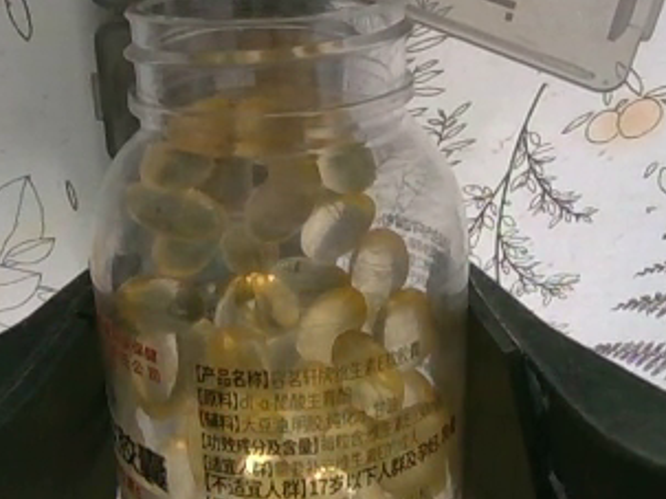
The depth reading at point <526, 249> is 20.4 centimeters.
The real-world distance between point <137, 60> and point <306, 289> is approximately 3.4 centimeters.
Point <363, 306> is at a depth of 10.1 centimeters.
